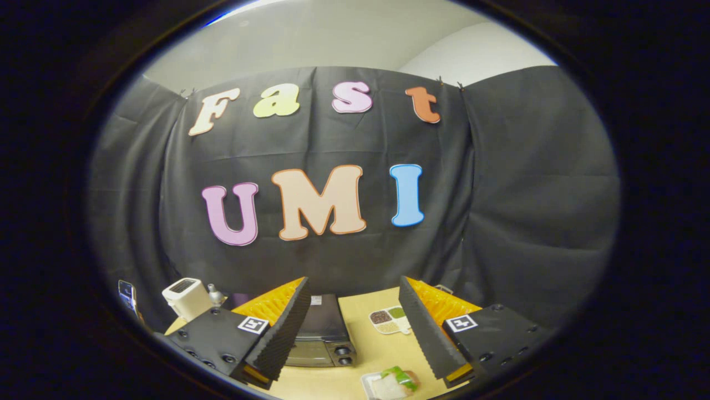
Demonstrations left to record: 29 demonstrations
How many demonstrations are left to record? 29 demonstrations
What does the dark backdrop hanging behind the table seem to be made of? It seems to be made of fabric.
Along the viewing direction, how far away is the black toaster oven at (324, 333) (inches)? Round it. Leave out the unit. 11
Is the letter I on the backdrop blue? Yes, the letter I is blue.
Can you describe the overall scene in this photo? A wide-angle view looks past two gripper fingers toward a light wooden table holding a dark oven-like appliance, a white container and some food-like items. Behind the table, a black backdrop displays colorful letters.
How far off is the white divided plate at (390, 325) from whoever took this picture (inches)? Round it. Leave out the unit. 19
